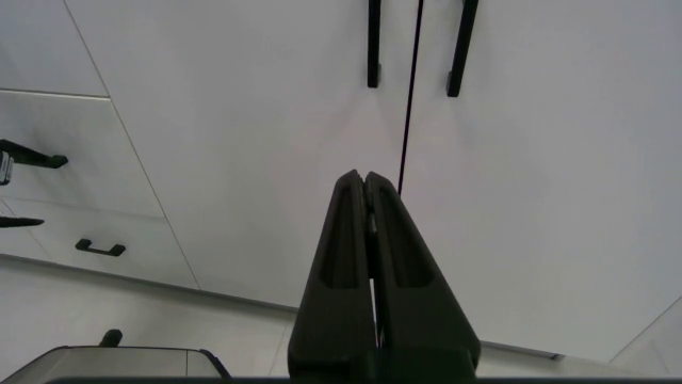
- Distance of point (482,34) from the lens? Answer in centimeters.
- 31.3 cm
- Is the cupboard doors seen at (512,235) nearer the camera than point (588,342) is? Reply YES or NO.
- YES
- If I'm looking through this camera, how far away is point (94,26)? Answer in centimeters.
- 39.1 cm
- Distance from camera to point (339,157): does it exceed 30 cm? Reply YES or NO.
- YES
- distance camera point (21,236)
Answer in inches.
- 29.4 in
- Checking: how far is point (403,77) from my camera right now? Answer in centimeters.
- 35.4 cm
